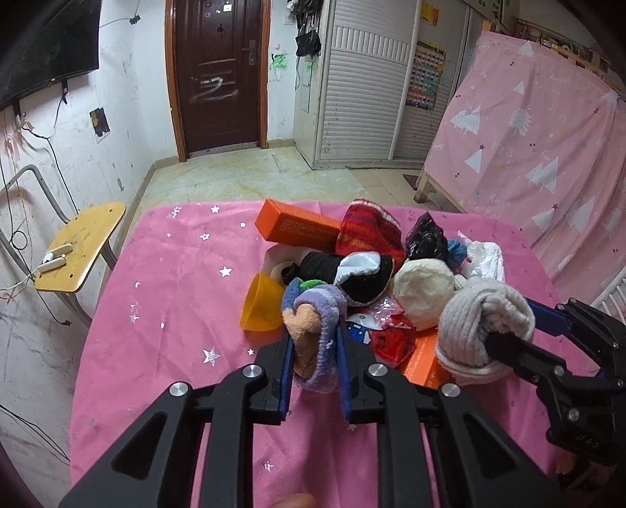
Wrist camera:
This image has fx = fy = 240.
### Tell me the distance from the camera to the spot at pixel x=489, y=380.
Roughly 0.11 m.

### Is the spot at pixel x=139, y=143 nearer the camera than the spot at pixel x=349, y=260, or is it the reverse?
The spot at pixel x=349, y=260.

### Camera distance of the spot at pixel x=319, y=75?
Roughly 1.29 m.

